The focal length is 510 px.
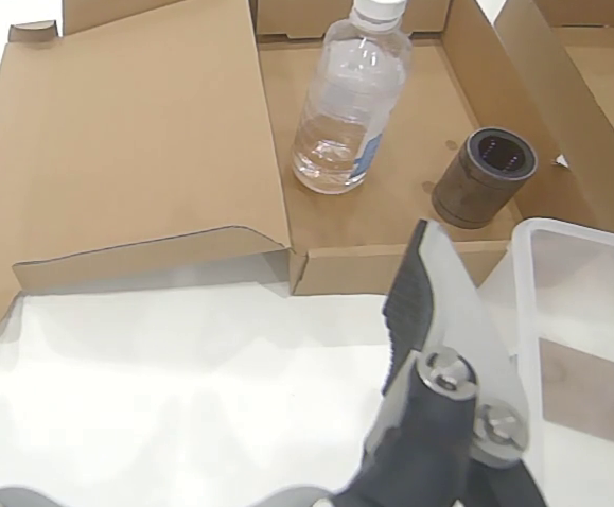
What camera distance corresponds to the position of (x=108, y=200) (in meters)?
0.38

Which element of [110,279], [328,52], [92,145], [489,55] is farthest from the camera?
[489,55]

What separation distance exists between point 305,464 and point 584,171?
13.62 inches

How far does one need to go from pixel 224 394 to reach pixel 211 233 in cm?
12.1

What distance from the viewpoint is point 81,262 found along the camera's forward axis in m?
0.32

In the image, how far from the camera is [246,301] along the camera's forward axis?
1.311 feet

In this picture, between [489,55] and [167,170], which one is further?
[489,55]

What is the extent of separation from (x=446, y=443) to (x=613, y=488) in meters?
0.37

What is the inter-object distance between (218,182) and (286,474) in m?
0.20

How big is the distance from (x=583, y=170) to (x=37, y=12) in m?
0.57

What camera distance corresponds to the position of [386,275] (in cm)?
39.6

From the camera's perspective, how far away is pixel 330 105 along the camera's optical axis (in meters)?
0.36

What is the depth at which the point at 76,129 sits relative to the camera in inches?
16.54

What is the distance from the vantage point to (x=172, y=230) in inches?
14.29

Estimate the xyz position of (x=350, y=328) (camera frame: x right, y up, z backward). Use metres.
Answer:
(0.030, -0.054, -0.407)

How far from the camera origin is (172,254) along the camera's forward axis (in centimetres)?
32.7

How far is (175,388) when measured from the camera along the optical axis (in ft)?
1.17

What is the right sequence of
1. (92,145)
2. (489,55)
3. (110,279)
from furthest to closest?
(489,55)
(92,145)
(110,279)

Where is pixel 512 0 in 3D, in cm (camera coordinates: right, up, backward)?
(21.1, 26.2, -56.7)

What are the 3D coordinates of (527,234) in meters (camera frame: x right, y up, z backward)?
(0.130, 0.013, -0.354)

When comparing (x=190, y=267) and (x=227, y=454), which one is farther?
(x=190, y=267)

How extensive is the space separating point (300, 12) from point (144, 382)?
1.306 feet
